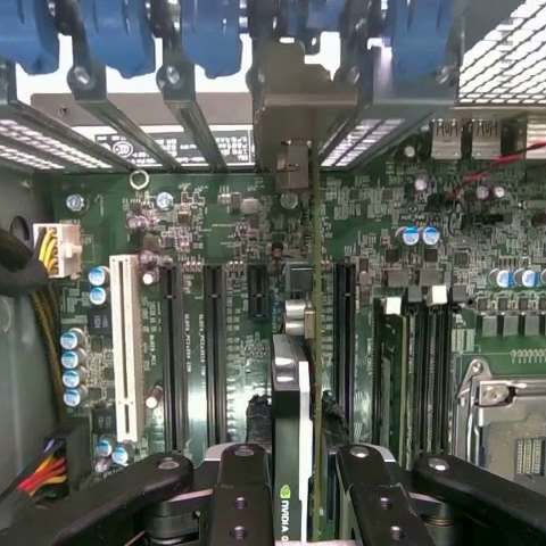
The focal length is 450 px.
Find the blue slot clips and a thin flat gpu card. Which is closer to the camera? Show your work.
Blue slot clips: pixel (216, 34), depth ~ 8.7 cm
Thin flat gpu card: pixel (291, 411), depth ~ 13.3 cm
Compare the depths: 8.7 < 13.3
Closer to the camera: blue slot clips
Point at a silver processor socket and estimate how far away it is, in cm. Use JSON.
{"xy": [534, 432], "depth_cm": 22.2}
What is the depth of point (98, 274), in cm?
20.6
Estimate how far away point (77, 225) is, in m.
0.206
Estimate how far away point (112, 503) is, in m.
0.084
